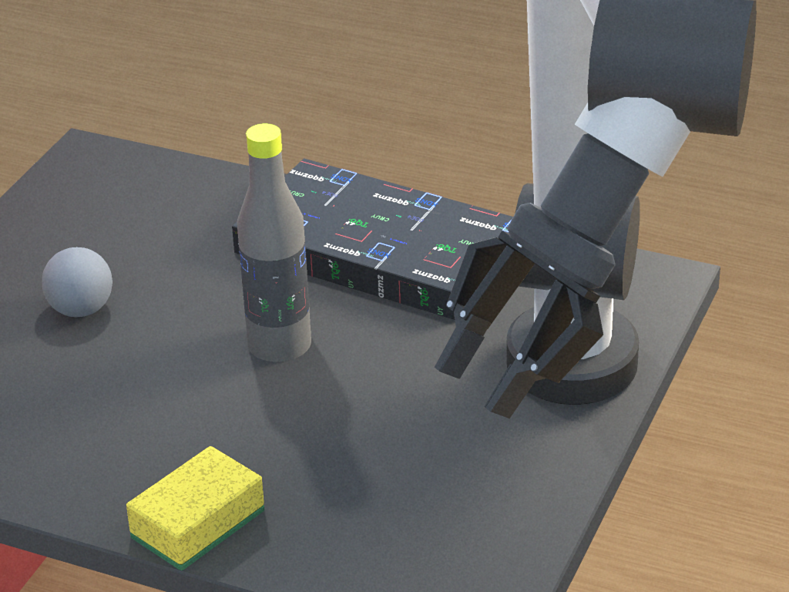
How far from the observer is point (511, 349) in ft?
6.176

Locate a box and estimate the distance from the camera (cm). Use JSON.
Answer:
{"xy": [385, 235], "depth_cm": 203.3}

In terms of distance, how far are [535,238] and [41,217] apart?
0.863 m

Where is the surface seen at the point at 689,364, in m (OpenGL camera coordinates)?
(0.427, -0.099, -3.015)

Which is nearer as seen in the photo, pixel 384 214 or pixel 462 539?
pixel 462 539

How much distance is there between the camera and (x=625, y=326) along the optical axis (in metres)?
1.901

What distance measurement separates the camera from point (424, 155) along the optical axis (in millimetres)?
3487

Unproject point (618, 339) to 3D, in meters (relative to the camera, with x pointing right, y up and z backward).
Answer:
(0.203, -0.039, -1.886)

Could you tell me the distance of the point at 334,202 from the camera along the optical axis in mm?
2082

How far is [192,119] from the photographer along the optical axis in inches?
141.72

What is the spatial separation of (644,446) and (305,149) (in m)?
0.931

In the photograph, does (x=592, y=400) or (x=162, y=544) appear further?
(x=592, y=400)

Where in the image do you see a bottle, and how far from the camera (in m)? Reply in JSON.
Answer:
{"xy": [273, 255], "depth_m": 1.859}

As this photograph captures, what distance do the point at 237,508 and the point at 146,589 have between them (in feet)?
3.210

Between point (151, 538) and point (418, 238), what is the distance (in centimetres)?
46.0

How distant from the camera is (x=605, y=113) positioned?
54.25 inches

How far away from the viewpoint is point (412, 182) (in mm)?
3422

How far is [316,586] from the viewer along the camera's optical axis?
1.690 metres

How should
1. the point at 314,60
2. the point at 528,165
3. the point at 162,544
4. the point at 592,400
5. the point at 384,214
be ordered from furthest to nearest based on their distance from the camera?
the point at 314,60
the point at 528,165
the point at 384,214
the point at 592,400
the point at 162,544
